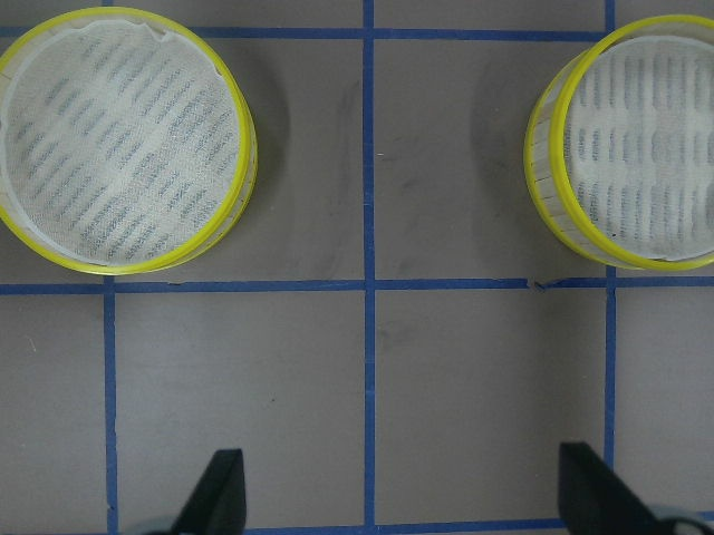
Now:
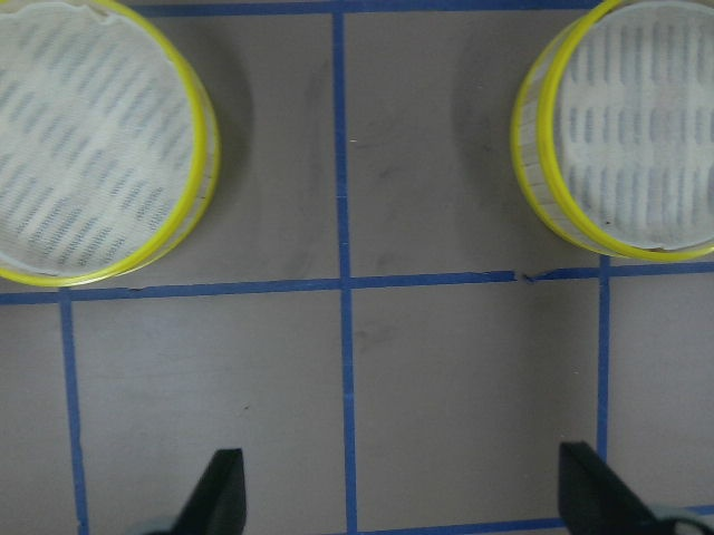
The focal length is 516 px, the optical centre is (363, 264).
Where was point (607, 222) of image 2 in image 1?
[613, 234]
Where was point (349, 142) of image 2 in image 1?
[377, 154]
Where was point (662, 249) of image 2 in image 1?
[664, 259]
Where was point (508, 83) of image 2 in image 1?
[522, 105]
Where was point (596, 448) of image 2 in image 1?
[601, 450]
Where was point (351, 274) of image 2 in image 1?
[376, 276]
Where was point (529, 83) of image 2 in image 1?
[542, 105]
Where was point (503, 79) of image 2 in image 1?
[518, 102]
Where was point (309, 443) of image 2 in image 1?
[330, 435]
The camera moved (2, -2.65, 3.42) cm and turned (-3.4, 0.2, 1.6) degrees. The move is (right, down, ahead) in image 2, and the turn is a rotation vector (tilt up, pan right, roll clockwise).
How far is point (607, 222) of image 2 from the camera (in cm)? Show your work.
In image 1: (613, 234)
Lens distortion: small
With the camera's turn undone = (613, 234) rotated by (3.4, -0.2, -1.6) degrees = (611, 196)
Disparity in y = 196 − 222 = -26 px
Pixels from centre = 196 − 264 = -68 px
Depth = (focal length × move down − pixels from centre × move ahead) / disparity = (516 × (-2.65) − (-68) × 3.42) / (-26) = (-1367.4 − (-232.56)) / (-26) = -1134.84 / (-26) = 43.6 cm
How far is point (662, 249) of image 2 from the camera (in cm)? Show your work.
In image 1: (664, 259)
Lens distortion: small
With the camera's turn undone = (664, 259) rotated by (3.4, -0.2, -1.6) degrees = (662, 220)
Disparity in y = 220 − 249 = -29 px
Pixels from centre = 220 − 264 = -44 px
Depth = (focal length × move down − pixels from centre × move ahead) / disparity = (516 × (-2.65) − (-44) × 3.42) / (-29) = (-1367.4 − (-150.48)) / (-29) = -1216.92 / (-29) = 42.0 cm
